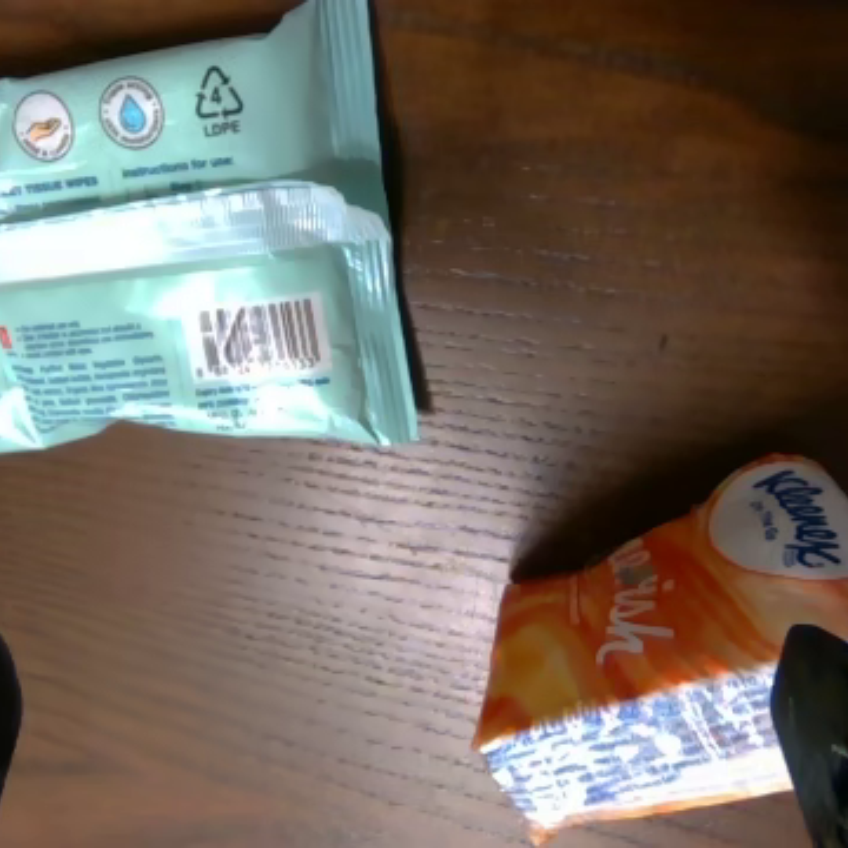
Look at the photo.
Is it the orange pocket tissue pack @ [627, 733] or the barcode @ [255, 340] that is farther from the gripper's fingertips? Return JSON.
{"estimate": "barcode"}
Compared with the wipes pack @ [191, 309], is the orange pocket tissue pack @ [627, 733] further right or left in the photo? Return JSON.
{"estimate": "right"}
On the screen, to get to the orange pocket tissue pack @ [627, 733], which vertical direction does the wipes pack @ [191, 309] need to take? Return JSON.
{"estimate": "down"}
